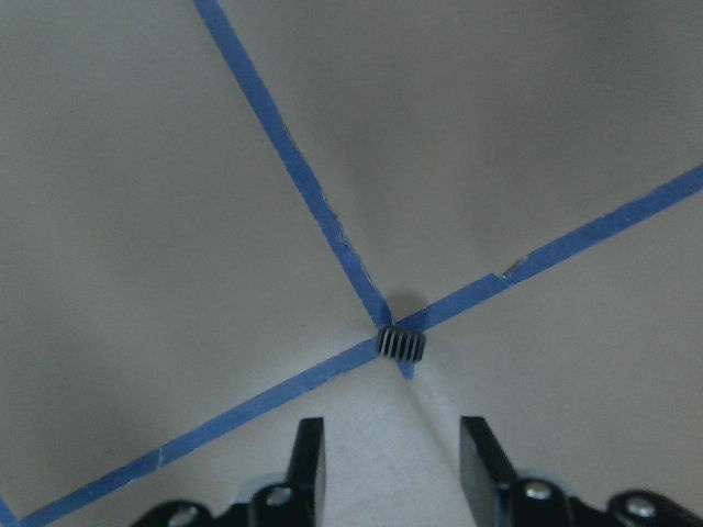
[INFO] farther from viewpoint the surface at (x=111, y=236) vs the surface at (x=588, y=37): the surface at (x=111, y=236)
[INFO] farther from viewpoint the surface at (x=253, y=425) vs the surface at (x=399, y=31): the surface at (x=253, y=425)
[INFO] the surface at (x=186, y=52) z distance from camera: 23.1 cm
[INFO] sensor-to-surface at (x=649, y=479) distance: 24.3 cm
